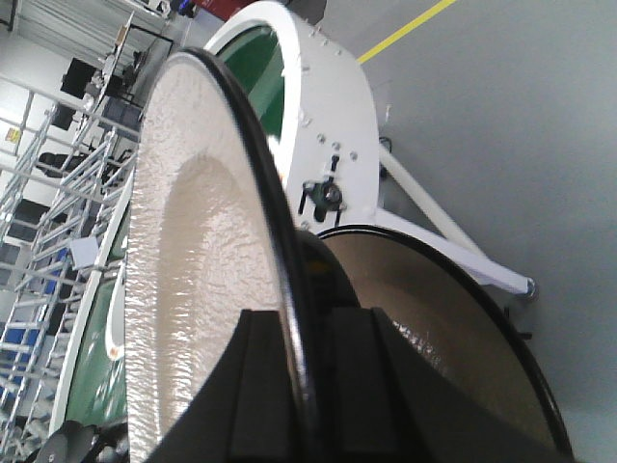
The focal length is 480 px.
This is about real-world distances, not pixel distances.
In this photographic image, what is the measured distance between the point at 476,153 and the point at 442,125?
226 mm

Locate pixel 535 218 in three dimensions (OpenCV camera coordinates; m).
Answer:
(0.610, 0.008, 1.286)

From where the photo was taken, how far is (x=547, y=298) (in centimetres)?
118.3

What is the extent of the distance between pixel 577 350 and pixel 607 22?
90.1cm

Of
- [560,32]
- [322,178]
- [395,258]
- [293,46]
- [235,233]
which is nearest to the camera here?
[235,233]

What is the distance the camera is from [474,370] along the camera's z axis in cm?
27.7

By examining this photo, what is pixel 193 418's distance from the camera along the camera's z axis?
0.250 ft

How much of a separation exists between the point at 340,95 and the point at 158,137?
82.7cm

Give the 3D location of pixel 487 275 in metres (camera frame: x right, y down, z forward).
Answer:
(0.410, 0.137, 1.095)

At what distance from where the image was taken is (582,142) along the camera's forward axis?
1255mm

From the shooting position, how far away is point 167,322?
236mm

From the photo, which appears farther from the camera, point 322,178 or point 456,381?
point 322,178

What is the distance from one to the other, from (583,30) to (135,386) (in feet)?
5.140

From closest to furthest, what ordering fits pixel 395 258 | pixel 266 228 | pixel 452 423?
pixel 452 423
pixel 266 228
pixel 395 258

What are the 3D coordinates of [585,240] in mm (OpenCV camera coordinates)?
(668, 60, 1157)

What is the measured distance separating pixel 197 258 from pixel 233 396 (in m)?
0.143

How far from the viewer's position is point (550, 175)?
1.297 metres

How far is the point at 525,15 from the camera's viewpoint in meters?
1.591

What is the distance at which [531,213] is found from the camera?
1302 millimetres

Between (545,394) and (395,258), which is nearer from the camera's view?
(545,394)

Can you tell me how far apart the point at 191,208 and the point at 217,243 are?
25 millimetres

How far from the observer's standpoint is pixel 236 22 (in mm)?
1436

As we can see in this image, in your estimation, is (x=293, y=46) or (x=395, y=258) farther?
(x=293, y=46)
